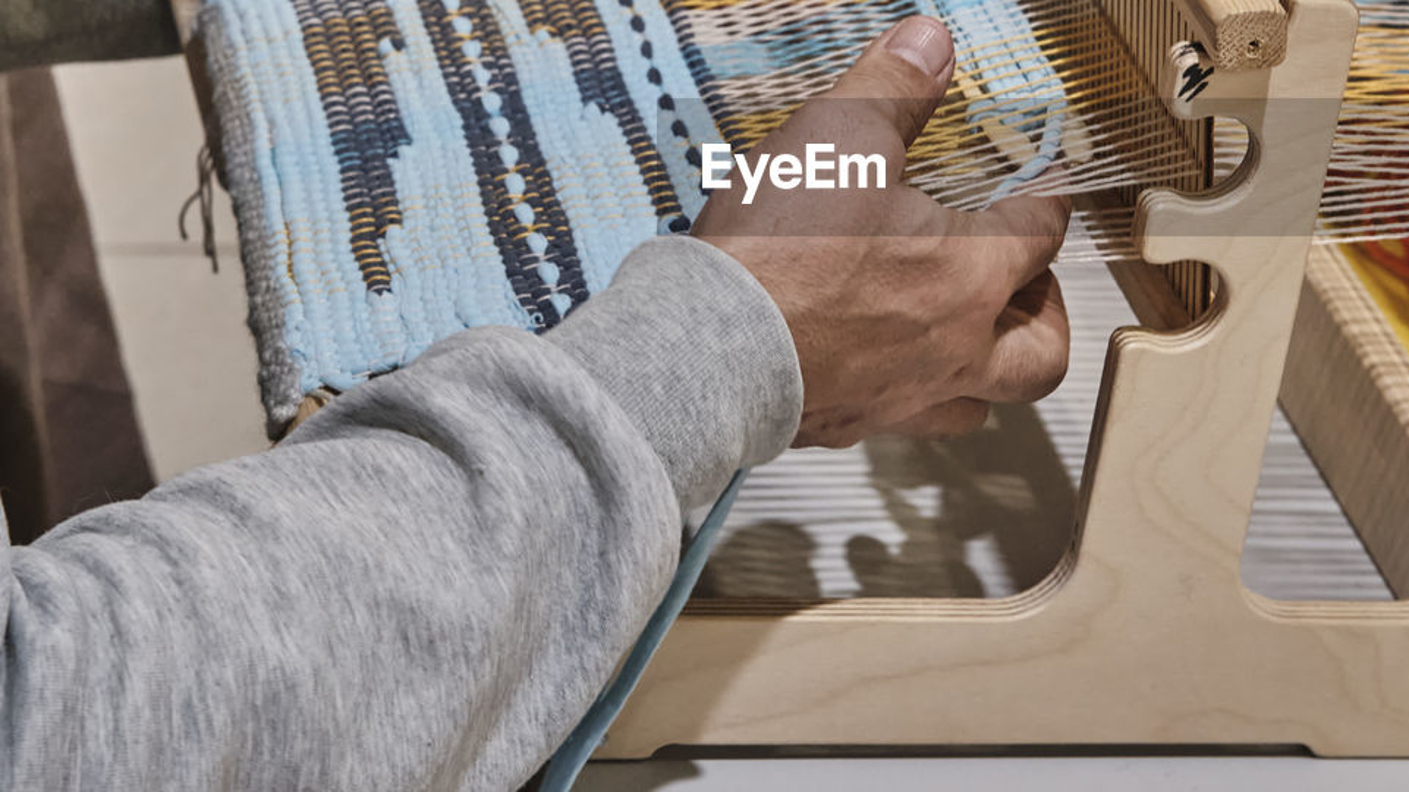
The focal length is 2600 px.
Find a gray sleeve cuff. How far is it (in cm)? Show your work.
Location: (691, 361)
Edges: (625, 258), (758, 462)
Span in the image = √((758 − 625)² + (462 − 258)²) = 244 px
Real span ≈ 7.7 cm
Depth = focal length × real span / span in the image = 2600 × 7.7 / 244 = 82.0 cm
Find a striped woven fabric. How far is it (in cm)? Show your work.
Location: (443, 141)
Edges: (245, 250), (664, 16)
Span in the image = √((664 − 245)² + (250 − 16)²) = 480 px
Real span ≈ 18.2 cm
Depth = focal length × real span / span in the image = 2600 × 18.2 / 480 = 98.6 cm
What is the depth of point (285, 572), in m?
0.76
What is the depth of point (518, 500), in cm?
79.0
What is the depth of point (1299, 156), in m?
0.85
